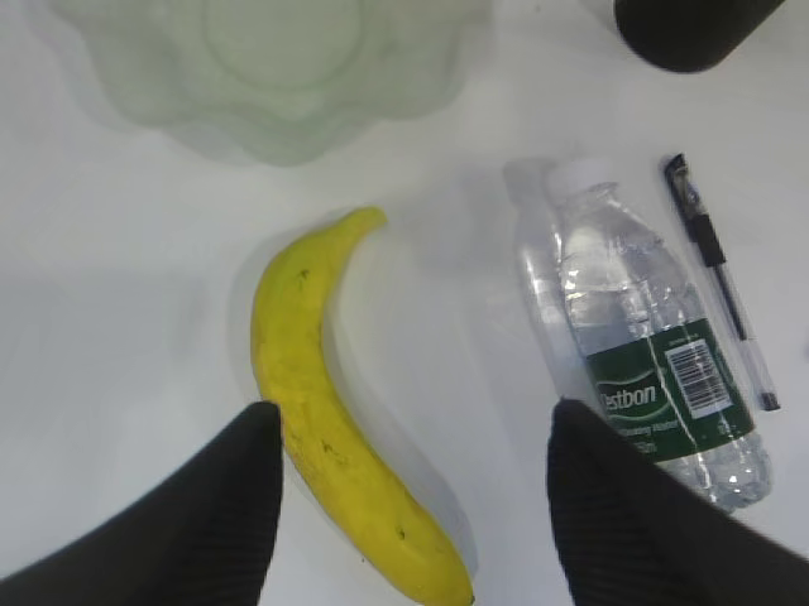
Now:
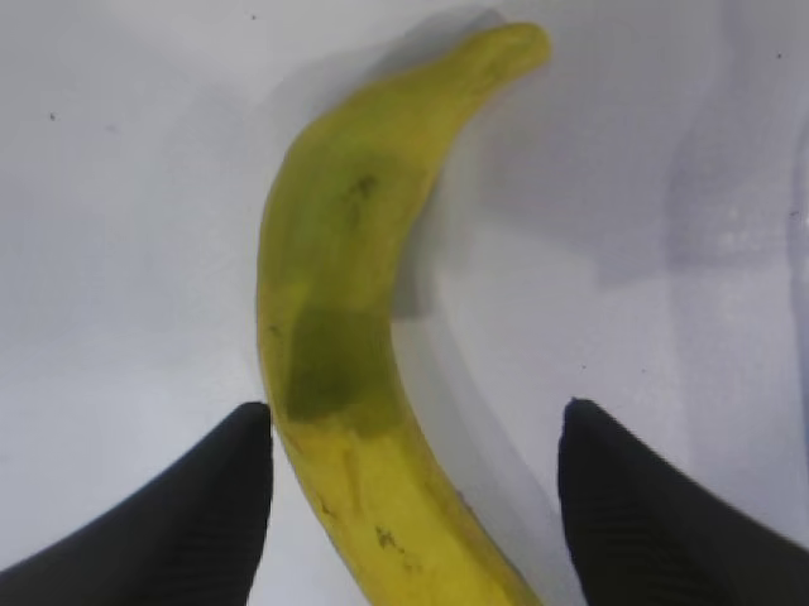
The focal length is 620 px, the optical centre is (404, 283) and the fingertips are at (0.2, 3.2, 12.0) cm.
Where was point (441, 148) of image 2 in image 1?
[339, 259]
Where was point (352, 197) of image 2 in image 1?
[298, 278]
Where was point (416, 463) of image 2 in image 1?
[339, 409]
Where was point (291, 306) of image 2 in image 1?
[272, 329]
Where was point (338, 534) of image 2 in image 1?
[301, 450]
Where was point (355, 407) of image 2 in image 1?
[306, 378]
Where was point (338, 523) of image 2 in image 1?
[300, 443]
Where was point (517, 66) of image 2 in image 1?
[371, 223]
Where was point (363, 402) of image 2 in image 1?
[309, 375]
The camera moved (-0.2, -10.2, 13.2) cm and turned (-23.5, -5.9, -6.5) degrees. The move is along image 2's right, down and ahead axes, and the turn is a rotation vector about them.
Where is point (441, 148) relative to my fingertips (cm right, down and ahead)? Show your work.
Same point in image 1: (339, 259)
Lens distortion: small
Corrected for the turn = (339, 259) rotated by (23.5, 5.9, 6.5) degrees = (419, -19)
Disparity in y = -19 - 148 = -167 px
Pixels from centre = -19 - 283 = -302 px
Depth = (focal length * move down - pixels from centre * move ahead) / disparity = (620 * (-10.2) - (-302) * 13.2) / (-167) = (-6324 - (-3986.4)) / (-167) = -2337.6 / (-167) = 14.0 cm
Right of the camera = (x - centre x) * depth / focal length = (441 - 404) * 14.0 / 620 = 0.8 cm
Down from the camera = (y - centre y) * depth / focal length = (148 - 283) * 14.0 / 620 = -3.0 cm
Offset = (right, down, depth) - fingertips = (0.8, -3.0, 14.0) - (0.2, 3.2, 12.0) = (0.6, -6.2, 2.0) cm
If I closed now, would that point be between the fingertips? no
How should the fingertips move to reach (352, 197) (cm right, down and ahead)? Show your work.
Same point in image 1: (298, 278)
Lens distortion: small
Corrected for the turn = (298, 278) rotated by (23.5, 5.9, 6.5) degrees = (373, 0)
Disparity in y = 0 - 197 = -197 px
Pixels from centre = 0 - 283 = -283 px
Depth = (focal length * move down - pixels from centre * move ahead) / disparity = (620 * (-10.2) - (-283) * 13.2) / (-197) = (-6324 - (-3735.6)) / (-197) = -2588.4 / (-197) = 13.1 cm
Right of the camera = (x - centre x) * depth / focal length = (352 - 404) * 13.1 / 620 = -1.1 cm
Down from the camera = (y - centre y) * depth / focal length = (197 - 283) * 13.1 / 620 = -1.8 cm
Offset = (right, down, depth) - fingertips = (-1.1, -1.8, 13.1) - (0.2, 3.2, 12.0) = (-1.3, -5.0, 1.1) cm
If I closed now, would that point be between the fingertips? no
